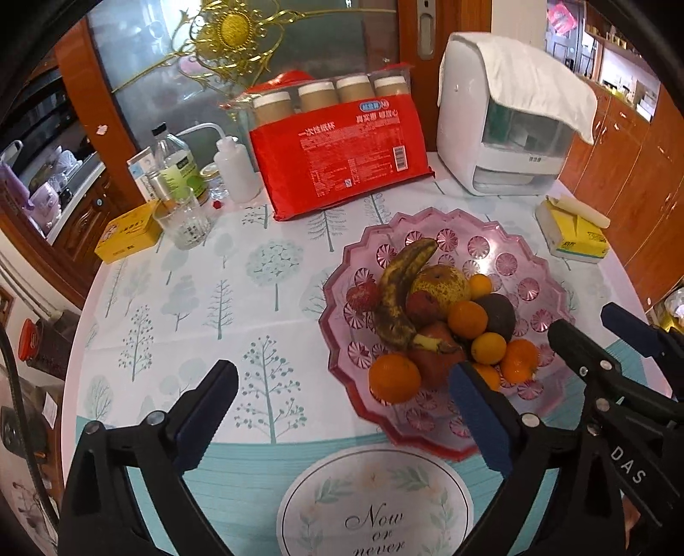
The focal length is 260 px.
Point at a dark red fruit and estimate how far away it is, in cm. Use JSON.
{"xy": [364, 296], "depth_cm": 24.4}
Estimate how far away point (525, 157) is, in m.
0.316
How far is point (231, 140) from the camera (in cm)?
37.1
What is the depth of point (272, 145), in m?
0.318
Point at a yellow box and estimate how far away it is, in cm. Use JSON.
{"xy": [131, 232], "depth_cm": 39.5}
